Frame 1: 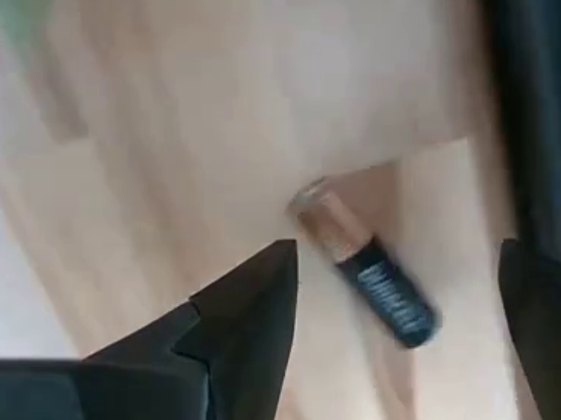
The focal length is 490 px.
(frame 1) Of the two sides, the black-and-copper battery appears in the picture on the right.
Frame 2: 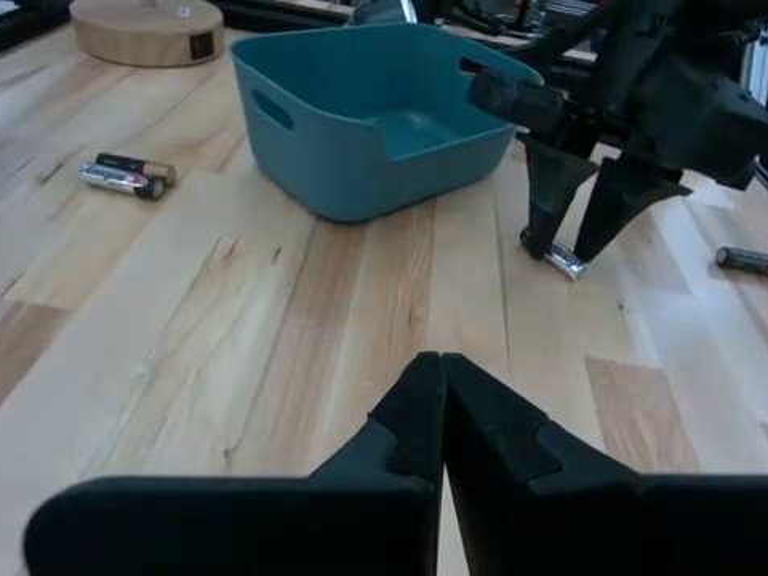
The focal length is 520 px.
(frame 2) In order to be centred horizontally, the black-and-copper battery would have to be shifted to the left.
